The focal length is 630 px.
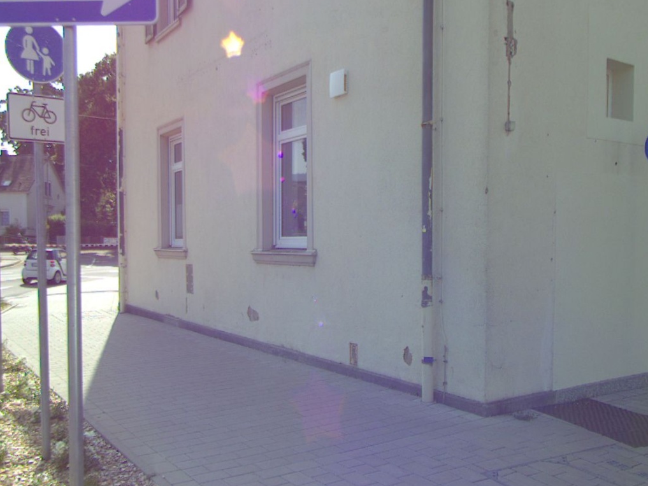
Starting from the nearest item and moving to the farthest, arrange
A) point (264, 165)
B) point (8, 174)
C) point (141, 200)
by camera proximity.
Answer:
point (264, 165) → point (141, 200) → point (8, 174)

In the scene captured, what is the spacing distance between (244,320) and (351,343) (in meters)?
2.66

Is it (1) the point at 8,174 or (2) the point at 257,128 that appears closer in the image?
(2) the point at 257,128

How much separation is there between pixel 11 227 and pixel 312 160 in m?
59.6

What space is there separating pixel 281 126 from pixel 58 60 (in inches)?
259

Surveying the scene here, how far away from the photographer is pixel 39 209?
2634 inches

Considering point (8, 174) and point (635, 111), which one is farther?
point (8, 174)

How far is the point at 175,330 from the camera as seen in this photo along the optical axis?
10.7 m

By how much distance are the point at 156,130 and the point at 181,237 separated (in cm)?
240

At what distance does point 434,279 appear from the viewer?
6106 millimetres

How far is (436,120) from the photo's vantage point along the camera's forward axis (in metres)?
6.07

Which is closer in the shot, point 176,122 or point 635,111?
point 635,111

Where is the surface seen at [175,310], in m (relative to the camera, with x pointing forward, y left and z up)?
(11.72, 2.81, -1.23)

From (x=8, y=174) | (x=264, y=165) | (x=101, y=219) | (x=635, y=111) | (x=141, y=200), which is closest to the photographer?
(x=635, y=111)

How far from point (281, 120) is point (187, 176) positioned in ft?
9.10

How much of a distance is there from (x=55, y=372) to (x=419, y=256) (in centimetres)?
461

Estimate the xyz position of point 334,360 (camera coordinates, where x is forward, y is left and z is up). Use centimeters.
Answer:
(743, -12, -134)

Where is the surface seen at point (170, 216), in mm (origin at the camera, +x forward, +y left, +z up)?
(12519, 3084, 511)

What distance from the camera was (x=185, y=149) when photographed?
36.5 ft

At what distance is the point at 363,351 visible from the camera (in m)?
6.97

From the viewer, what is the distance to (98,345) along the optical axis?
9.59 meters

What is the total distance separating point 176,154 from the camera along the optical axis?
12.6 m

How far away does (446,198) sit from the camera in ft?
19.6
